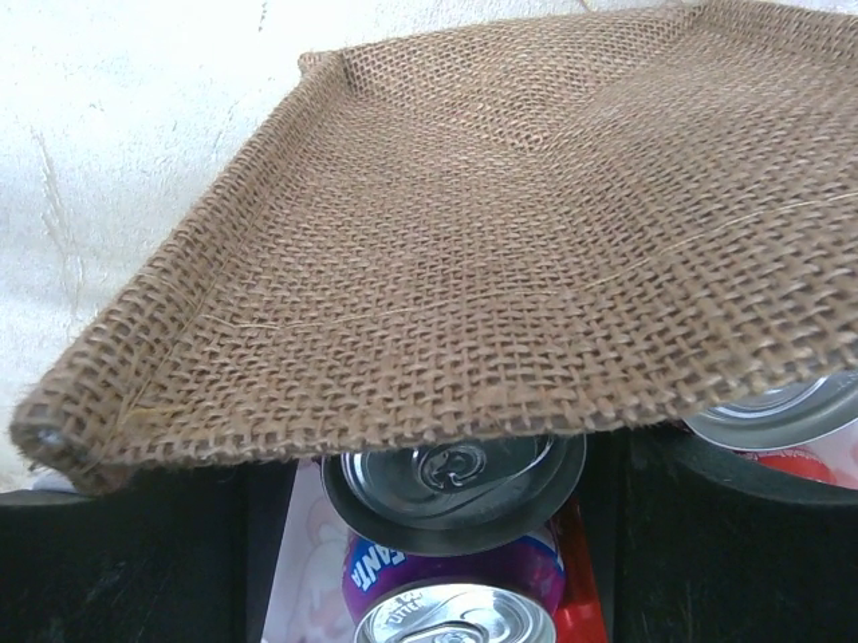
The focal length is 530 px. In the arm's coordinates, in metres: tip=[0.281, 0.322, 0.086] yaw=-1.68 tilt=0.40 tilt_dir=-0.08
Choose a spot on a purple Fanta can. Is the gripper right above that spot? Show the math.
Purple Fanta can: pixel (526, 568)
Where the gripper would land: (433, 384)
Offset right in the picture ≈ 0.023 m
Offset up in the picture ≈ -0.030 m
Picture right, in the arm's axes = (cos(yaw), sin(yaw)) = (cos(-1.68), sin(-1.68)) = (-0.109, -0.994)
Picture up, in the arm's axes = (-sin(yaw), cos(yaw)) = (0.994, -0.109)
Move = offset right × picture right + offset up × picture up = 0.023 × (-0.109, -0.994) + (-0.030) × (0.994, -0.109) = (-0.032, -0.020) m
New position = tip + move = (0.281, 0.322) + (-0.032, -0.020) = (0.249, 0.302) m
Length of the move = √((-0.032)² + (-0.020)²) = 0.038 m
Lined up (within 0.02 m)? 0.038 ≥ 0.02, so no
